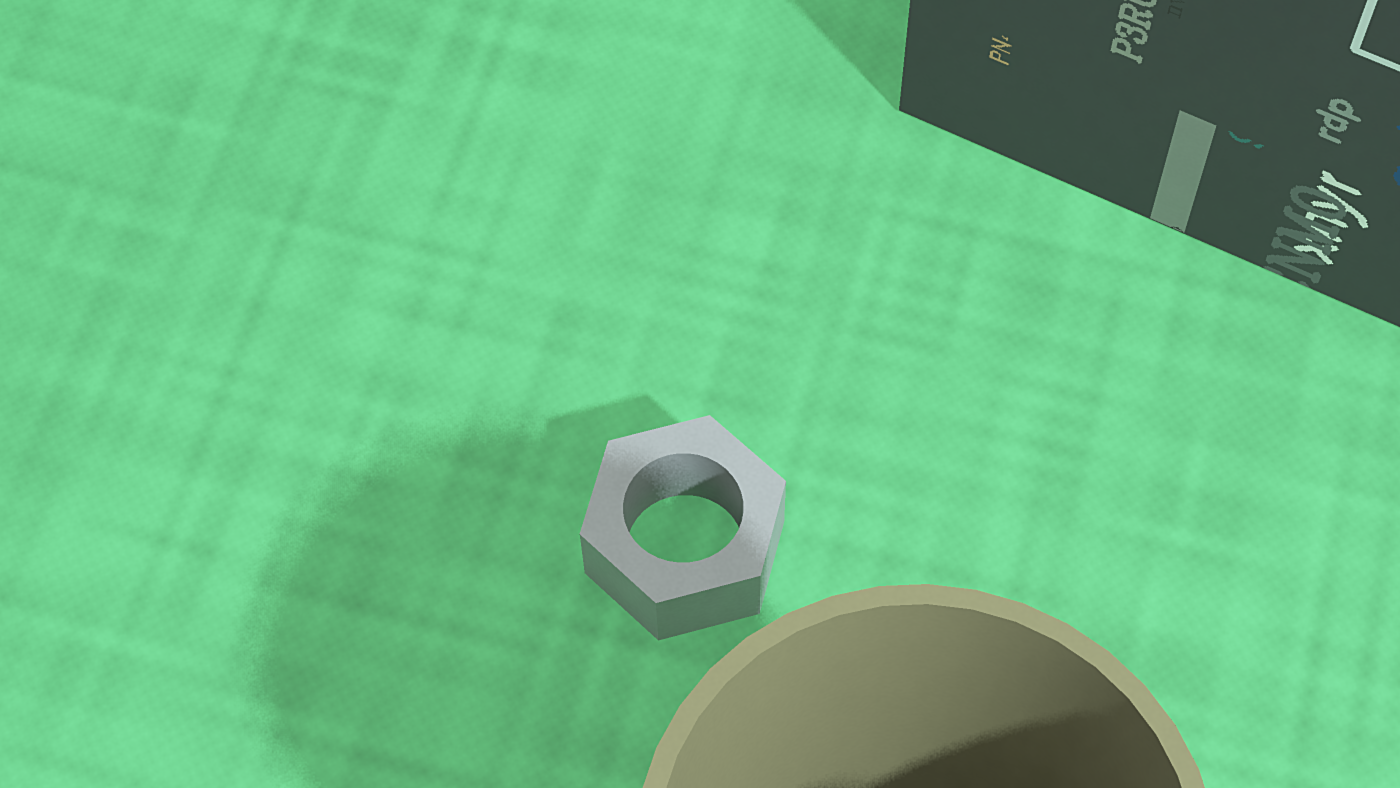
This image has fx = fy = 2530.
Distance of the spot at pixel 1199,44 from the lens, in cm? The spot at pixel 1199,44 lies at roughly 43.2 cm from the camera.
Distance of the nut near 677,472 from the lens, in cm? The nut near 677,472 lies at roughly 44.9 cm from the camera.
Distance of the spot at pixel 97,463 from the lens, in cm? The spot at pixel 97,463 lies at roughly 46.2 cm from the camera.
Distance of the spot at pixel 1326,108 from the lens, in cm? The spot at pixel 1326,108 lies at roughly 42.9 cm from the camera.
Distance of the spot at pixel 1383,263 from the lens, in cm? The spot at pixel 1383,263 lies at roughly 45.7 cm from the camera.
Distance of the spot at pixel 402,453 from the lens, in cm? The spot at pixel 402,453 lies at roughly 46.2 cm from the camera.
